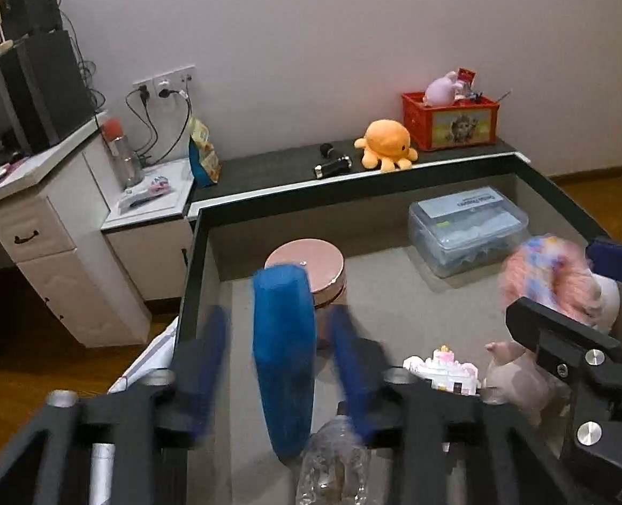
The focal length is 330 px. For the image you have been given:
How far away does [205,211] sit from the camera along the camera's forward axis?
0.230 meters

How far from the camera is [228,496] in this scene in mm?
128

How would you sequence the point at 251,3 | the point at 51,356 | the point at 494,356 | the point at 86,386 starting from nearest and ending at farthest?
the point at 494,356 → the point at 251,3 → the point at 86,386 → the point at 51,356

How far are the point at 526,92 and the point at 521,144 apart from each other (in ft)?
0.841

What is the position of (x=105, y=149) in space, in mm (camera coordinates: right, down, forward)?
(-696, -346, 924)

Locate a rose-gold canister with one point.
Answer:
(313,270)

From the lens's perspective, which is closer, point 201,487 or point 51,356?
point 201,487

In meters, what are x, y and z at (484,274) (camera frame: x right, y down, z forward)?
(0.130, 0.018, 0.221)

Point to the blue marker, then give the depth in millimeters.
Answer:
(284,359), 102 millimeters

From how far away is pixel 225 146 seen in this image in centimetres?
114.7

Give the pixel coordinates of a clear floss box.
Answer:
(465, 228)

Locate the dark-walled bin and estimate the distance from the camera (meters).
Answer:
[197, 252], 0.207 meters

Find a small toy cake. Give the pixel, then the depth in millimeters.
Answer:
[444, 367], 148 millimeters

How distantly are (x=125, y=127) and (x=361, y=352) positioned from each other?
1252 mm

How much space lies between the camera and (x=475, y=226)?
0.219 metres

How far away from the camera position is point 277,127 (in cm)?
112.8

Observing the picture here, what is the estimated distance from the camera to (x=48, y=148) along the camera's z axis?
0.714 m

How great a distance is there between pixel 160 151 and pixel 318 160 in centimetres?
59.1

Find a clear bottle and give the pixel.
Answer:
(331, 487)

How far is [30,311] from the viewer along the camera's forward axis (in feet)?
3.914

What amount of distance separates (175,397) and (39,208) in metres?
0.872

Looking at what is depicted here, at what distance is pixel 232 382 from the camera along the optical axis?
0.182 m

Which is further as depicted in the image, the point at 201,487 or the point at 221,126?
the point at 221,126
